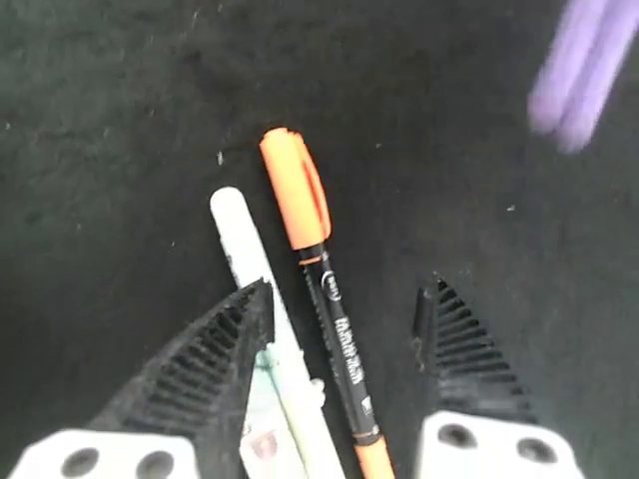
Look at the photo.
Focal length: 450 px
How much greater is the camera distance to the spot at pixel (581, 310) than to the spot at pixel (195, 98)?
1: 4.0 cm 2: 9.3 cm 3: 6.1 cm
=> 1
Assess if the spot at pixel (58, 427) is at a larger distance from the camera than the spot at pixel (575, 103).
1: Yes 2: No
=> 2
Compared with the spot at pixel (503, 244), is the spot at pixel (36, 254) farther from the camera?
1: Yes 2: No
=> 2
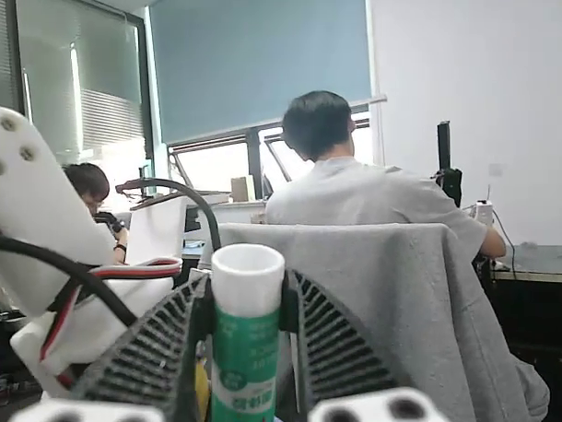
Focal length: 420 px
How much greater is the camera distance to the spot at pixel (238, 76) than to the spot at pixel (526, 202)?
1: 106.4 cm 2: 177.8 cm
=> 1
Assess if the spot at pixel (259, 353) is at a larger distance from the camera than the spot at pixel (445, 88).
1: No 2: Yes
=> 1
